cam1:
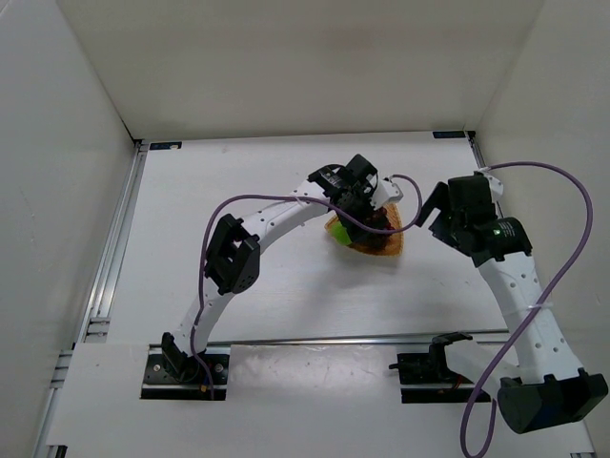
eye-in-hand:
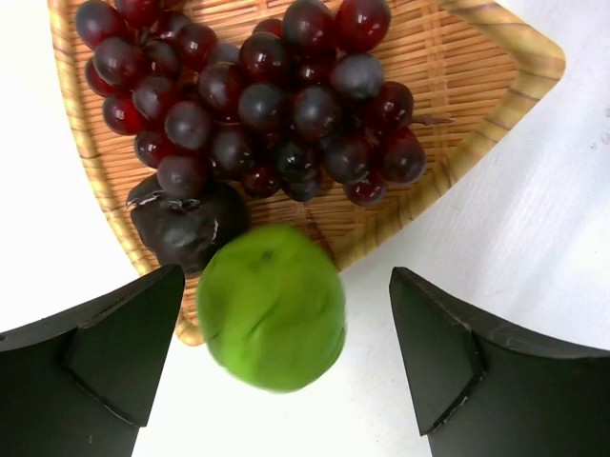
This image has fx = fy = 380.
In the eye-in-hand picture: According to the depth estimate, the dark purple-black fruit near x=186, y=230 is 17 centimetres from the camera.
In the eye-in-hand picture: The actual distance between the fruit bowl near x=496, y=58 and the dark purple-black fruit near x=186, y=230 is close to 15 centimetres.
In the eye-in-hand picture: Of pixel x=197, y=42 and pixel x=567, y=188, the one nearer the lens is pixel x=197, y=42.
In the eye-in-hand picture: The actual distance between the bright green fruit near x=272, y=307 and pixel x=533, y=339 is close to 9 centimetres.
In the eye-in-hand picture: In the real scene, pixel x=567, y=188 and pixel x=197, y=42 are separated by 23 centimetres, point to point.
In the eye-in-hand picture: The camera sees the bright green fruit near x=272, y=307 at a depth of 15 centimetres.
